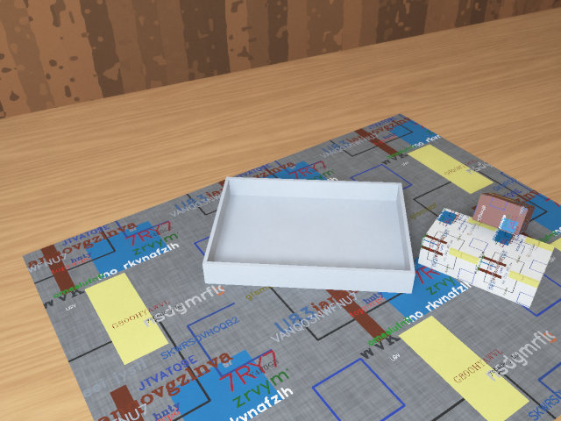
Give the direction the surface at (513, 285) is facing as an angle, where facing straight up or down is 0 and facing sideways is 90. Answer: 90 degrees
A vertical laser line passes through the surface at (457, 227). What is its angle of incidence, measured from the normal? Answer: 0 degrees
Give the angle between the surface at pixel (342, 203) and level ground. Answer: 2 degrees
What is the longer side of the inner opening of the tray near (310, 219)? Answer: 7.1 inches
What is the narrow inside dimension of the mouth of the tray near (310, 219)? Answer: 5.1 inches
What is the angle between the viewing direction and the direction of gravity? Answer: 52 degrees
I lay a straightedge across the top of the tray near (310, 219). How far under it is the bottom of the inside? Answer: 0.8 inches
